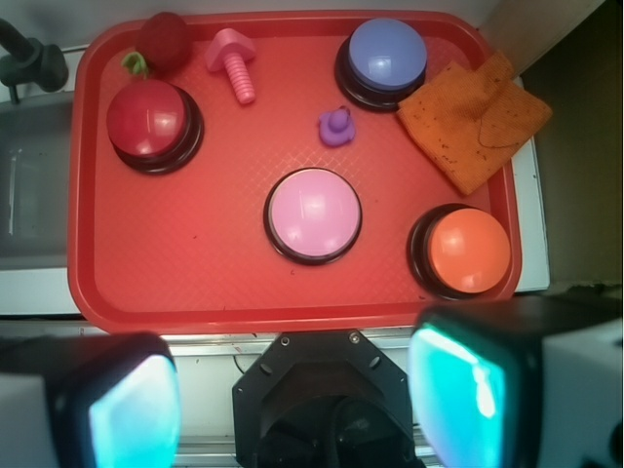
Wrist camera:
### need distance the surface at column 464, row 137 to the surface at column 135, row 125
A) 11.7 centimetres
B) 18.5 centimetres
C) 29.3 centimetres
C) 29.3 centimetres

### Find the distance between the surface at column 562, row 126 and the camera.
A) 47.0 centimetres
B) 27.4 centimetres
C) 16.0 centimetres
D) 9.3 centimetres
B) 27.4 centimetres

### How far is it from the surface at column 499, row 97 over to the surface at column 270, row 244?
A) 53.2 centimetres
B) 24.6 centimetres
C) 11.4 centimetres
B) 24.6 centimetres

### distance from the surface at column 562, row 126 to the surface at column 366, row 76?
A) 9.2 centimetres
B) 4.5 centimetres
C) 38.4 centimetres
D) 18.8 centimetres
D) 18.8 centimetres

